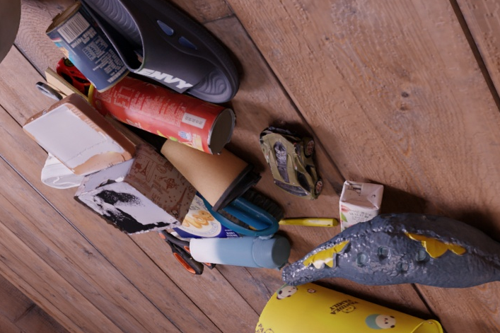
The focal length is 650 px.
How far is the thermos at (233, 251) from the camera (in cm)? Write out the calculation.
Edge pixels: (189, 251), (290, 251)
True span across the line of sight ≈ 18.5 cm
Span in the image = 290 - 189 = 101 px
Distance = focal length * true span / span in the image = 650 * 18.5 / 101 = 119.1 cm
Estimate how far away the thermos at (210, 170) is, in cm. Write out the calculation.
Edge pixels: (166, 140), (227, 205)
True span across the line of sight ≈ 13.6 cm
Span in the image = sqrt((227 - 166)^2 + (205 - 140)^2) = 89 px
Distance = focal length * true span / span in the image = 650 * 13.6 / 89 = 99.3 cm
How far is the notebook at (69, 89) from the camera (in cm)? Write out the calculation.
Edge pixels: (45, 72), (140, 145)
True span across the line of sight ≈ 20.1 cm
Span in the image = sqrt((140 - 45)^2 + (145 - 72)^2) = 120 px
Distance = focal length * true span / span in the image = 650 * 20.1 / 120 = 108.9 cm
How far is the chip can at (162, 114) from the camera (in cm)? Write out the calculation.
Edge pixels: (90, 88), (232, 135)
True span across the line of sight ≈ 21.6 cm
Span in the image = sqrt((232 - 90)^2 + (135 - 88)^2) = 150 px
Distance = focal length * true span / span in the image = 650 * 21.6 / 150 = 93.6 cm
